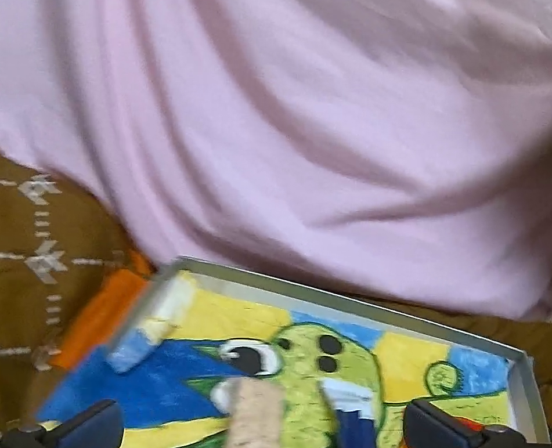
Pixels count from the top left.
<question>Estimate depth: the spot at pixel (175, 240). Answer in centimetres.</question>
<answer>44.0 cm</answer>
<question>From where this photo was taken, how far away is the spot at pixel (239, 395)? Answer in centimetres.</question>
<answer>27.8 cm</answer>
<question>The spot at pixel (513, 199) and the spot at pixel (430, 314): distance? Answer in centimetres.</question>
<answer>17.9 cm</answer>
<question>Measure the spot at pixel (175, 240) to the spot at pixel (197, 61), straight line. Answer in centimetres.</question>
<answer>19.0 cm</answer>
